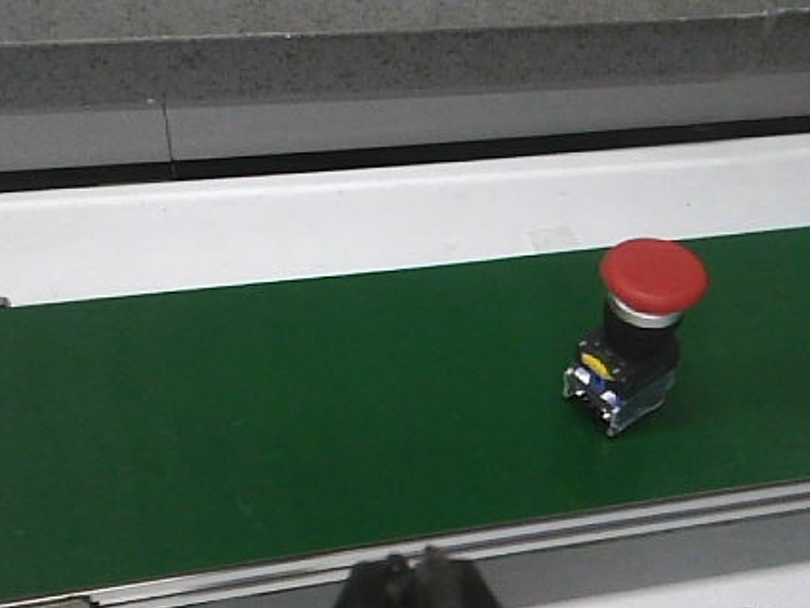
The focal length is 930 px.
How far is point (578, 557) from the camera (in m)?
0.429
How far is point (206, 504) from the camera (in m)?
0.352
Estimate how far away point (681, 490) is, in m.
0.367
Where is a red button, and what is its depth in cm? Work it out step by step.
Pixel: (652, 277)
Edge pixels: (601, 276), (706, 276)
Size in pixels = 706 - 601 = 105 px
Real size ≈ 3.8 cm
Depth = focal length * real size / size in pixels = 930 * 3.8 / 105 = 33.7 cm
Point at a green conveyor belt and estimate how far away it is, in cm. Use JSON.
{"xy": [56, 448], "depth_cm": 36.4}
